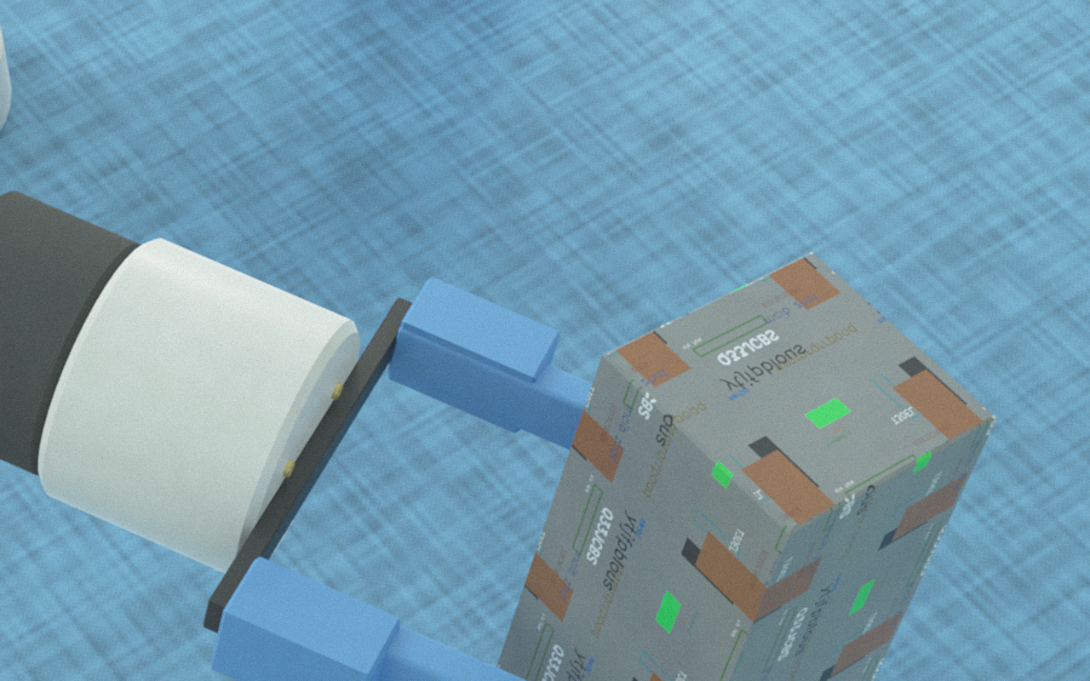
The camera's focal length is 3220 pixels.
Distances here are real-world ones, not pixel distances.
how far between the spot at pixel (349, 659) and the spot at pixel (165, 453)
About 7.8 cm.
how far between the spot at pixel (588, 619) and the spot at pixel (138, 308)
About 14.6 cm.
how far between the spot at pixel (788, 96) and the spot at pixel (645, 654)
About 45.3 cm.
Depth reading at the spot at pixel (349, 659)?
Somewhere near 82.2 cm.
